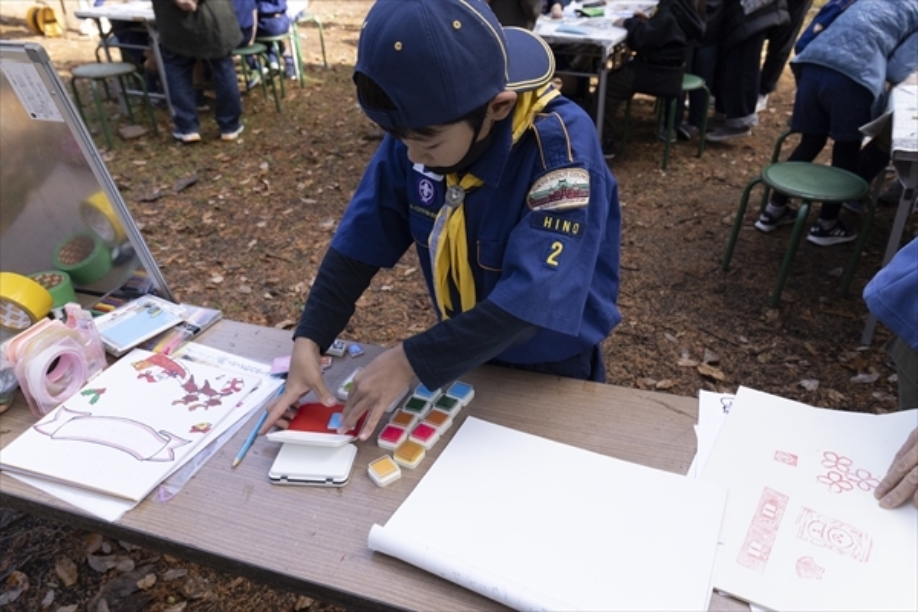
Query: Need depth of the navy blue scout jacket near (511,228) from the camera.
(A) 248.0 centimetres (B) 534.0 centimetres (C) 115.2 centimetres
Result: (C)
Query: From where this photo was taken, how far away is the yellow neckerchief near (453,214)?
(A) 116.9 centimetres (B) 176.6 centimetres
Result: (A)
